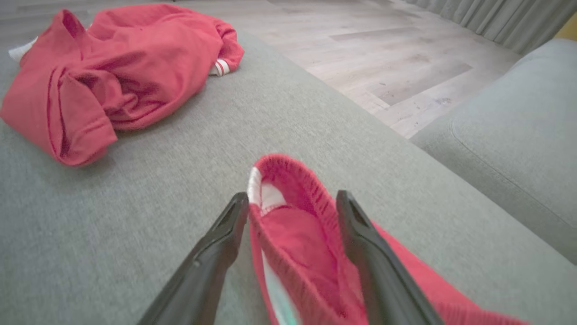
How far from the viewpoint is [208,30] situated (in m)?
0.268

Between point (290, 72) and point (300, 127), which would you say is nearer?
point (300, 127)

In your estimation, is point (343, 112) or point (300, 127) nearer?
point (300, 127)

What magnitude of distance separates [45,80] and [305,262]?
217 mm

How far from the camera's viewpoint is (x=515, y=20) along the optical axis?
2141 mm

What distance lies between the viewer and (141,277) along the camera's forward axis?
0.118 m

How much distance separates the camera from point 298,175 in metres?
0.125

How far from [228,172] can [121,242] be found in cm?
7.9

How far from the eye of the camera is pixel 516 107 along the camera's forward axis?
16.44 inches

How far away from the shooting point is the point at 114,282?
0.115m

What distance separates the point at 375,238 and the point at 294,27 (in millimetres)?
1733

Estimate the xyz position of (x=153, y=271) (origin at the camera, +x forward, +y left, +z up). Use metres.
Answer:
(0.121, 0.074, -0.050)

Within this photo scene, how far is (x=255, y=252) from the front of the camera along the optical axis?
118mm

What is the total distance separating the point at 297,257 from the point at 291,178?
1.72 inches

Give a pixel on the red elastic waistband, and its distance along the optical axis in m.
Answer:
(293, 244), 0.126 m

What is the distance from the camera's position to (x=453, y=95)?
123.2 cm

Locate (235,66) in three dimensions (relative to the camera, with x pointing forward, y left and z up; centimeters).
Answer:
(27.0, 6.5, 14.0)

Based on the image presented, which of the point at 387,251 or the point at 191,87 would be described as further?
the point at 191,87
